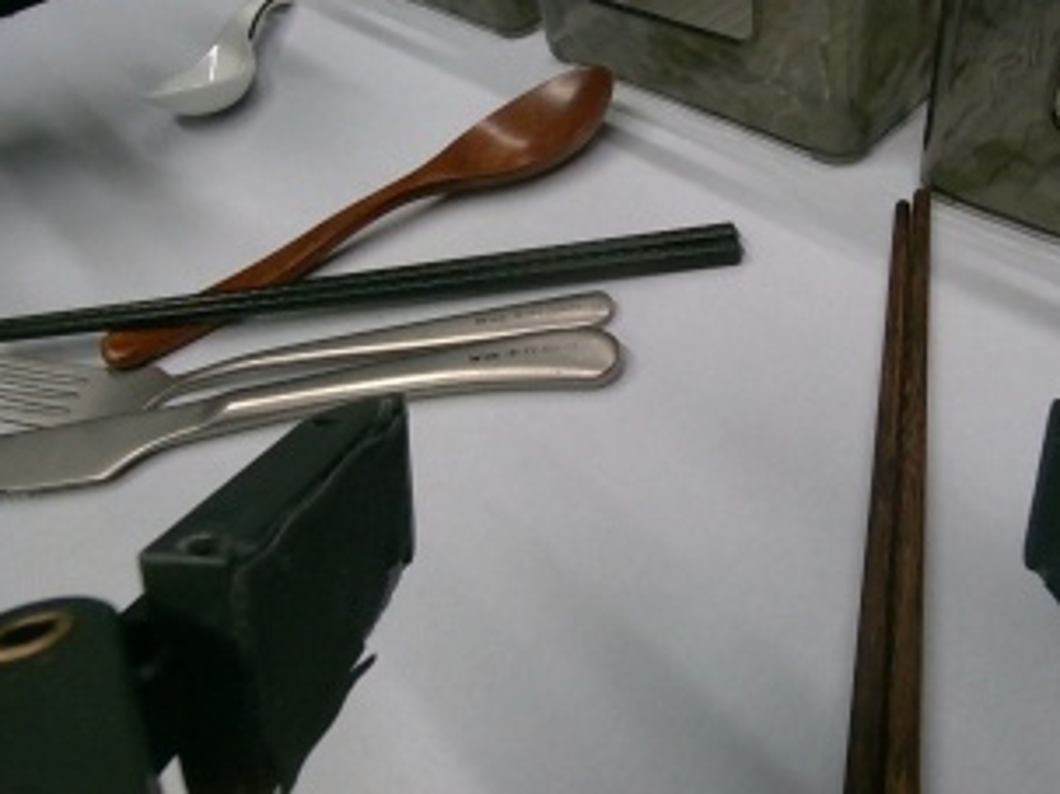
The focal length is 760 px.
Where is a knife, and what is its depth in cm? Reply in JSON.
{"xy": [75, 452], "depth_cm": 20.4}
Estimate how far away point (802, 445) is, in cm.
17.5
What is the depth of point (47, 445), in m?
0.206
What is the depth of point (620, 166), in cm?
25.6
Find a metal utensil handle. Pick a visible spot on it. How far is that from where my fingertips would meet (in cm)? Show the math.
Where the fingertips would meet: pixel (703, 418), depth ≈ 11.2 cm
Metal utensil handle: pixel (557, 358), depth ≈ 19.8 cm
Ahead = object depth - fingertip depth = 19.8 - 11.2 = 8.6 cm
Right of the fingertips ≈ -3.1 cm
Down from the fingertips ≈ -1.0 cm
Distance = √(ahead² + right² + down²) = √(8.6² + (-3.1)² + (-1.0)²) = 9.2 cm
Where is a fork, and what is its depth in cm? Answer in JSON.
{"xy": [33, 393], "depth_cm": 22.1}
